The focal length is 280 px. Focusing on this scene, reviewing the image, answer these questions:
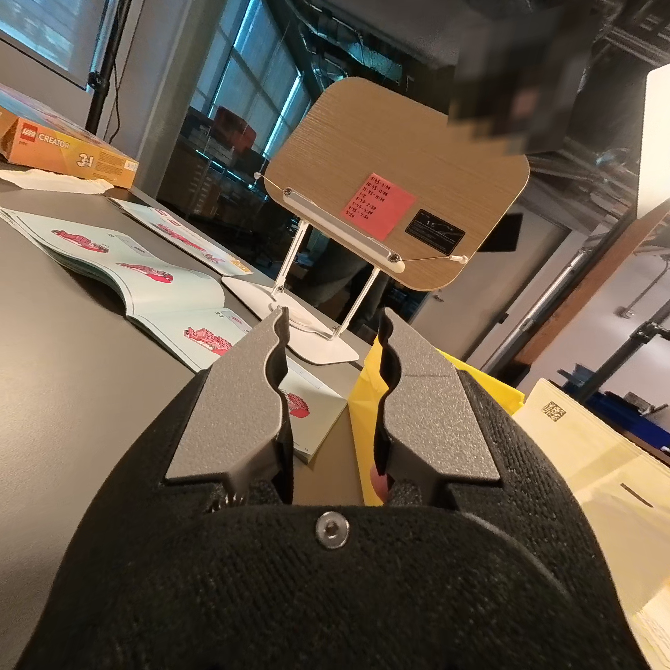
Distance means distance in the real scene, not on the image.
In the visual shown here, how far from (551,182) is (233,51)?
4207 millimetres

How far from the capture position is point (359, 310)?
1858mm

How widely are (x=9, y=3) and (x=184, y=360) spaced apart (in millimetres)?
3621

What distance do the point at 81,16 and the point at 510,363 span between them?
15.317 feet

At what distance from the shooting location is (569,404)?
193 millimetres

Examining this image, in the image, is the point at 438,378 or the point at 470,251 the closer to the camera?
the point at 438,378

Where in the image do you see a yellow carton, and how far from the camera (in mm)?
(366, 391), 279 mm

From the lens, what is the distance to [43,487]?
4.63 inches

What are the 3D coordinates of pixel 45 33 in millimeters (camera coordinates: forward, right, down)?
(2180, -2242, -2336)

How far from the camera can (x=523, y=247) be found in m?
3.555

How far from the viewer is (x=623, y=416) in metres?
1.534

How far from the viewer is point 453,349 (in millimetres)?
3990

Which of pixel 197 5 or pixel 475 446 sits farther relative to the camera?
pixel 197 5

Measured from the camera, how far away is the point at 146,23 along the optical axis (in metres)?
2.531

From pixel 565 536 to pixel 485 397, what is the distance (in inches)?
1.40

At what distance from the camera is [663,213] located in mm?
2118

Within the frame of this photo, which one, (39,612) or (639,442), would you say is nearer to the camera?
(39,612)

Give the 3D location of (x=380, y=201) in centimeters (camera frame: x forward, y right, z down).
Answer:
(40.4, 6.5, -19.1)
